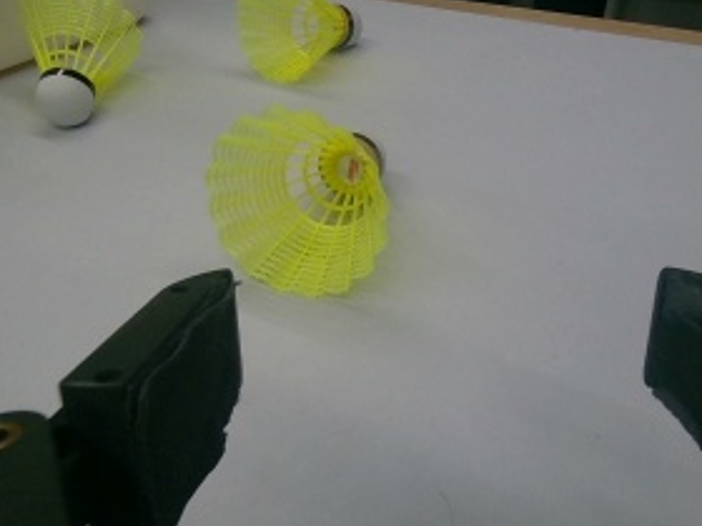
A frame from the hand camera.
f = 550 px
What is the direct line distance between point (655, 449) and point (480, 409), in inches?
About 1.9 in
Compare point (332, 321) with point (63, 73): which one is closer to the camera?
Point (332, 321)
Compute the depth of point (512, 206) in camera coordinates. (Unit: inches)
About 9.0 in
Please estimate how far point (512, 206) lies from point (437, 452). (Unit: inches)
About 4.7 in
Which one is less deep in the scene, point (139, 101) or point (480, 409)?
Point (480, 409)
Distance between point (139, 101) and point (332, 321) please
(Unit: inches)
About 8.6 in
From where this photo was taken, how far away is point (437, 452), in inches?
About 5.7 in
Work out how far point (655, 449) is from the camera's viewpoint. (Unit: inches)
About 5.5 in
